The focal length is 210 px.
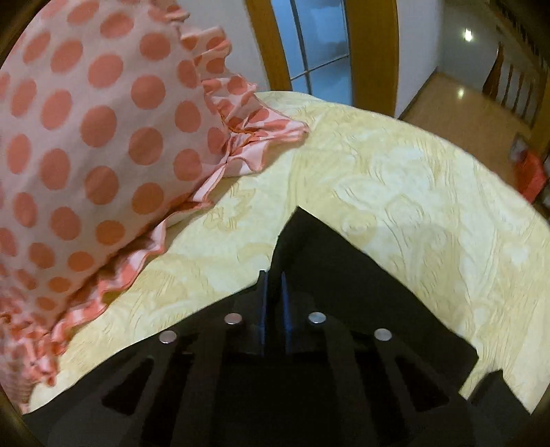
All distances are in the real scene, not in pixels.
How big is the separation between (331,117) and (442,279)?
0.659 ft

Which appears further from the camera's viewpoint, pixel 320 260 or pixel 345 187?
pixel 345 187

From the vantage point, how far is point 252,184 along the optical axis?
183 mm

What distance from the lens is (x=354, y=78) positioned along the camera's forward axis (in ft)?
3.404

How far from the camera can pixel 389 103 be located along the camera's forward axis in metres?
1.035

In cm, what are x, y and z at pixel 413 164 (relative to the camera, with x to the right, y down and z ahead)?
(12.7, -5.4, 16.0)

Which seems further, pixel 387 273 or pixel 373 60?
pixel 373 60

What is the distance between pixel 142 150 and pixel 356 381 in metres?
0.168

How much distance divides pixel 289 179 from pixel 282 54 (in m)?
0.367

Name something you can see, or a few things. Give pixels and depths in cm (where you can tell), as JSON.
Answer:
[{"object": "pillow", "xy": [86, 137]}, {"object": "bed", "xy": [395, 179], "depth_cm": 15.5}]

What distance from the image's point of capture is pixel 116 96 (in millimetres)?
90

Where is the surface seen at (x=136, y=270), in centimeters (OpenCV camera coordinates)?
(-12.0, 4.0, 15.3)

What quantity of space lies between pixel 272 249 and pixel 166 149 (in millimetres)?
108

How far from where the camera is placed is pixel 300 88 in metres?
0.852

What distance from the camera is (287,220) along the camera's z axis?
0.155m

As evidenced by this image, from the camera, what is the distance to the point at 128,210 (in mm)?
132

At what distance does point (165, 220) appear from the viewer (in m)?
0.161

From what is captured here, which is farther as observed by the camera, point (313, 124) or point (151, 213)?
point (313, 124)
